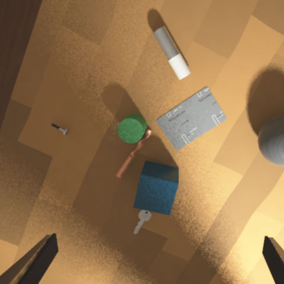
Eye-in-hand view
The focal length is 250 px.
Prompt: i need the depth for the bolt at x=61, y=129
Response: about 37.6 cm

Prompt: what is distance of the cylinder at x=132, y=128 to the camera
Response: about 33.1 cm

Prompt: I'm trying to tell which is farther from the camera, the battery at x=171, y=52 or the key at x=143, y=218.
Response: the key

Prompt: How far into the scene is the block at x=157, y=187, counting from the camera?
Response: about 33.3 cm

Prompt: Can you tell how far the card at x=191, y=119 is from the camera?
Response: about 35.1 cm

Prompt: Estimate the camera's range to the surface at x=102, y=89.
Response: about 35.8 cm

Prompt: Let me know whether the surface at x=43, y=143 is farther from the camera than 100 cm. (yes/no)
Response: no

